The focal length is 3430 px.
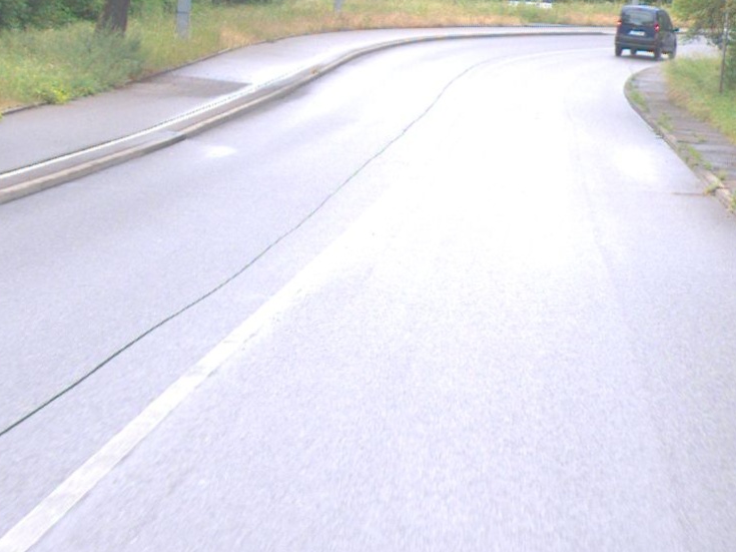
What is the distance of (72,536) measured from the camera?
11.7m

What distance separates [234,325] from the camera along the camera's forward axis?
2078 centimetres

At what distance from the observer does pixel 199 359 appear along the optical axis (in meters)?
18.3

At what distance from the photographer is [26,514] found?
12325 millimetres

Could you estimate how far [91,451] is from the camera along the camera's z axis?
564 inches

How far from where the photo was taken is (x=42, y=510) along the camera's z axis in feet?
40.6

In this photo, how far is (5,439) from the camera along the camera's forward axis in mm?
14557

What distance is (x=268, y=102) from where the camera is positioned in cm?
5987

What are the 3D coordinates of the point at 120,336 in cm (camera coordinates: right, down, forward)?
(-141, 34, 1975)

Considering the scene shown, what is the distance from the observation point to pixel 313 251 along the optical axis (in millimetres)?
28065
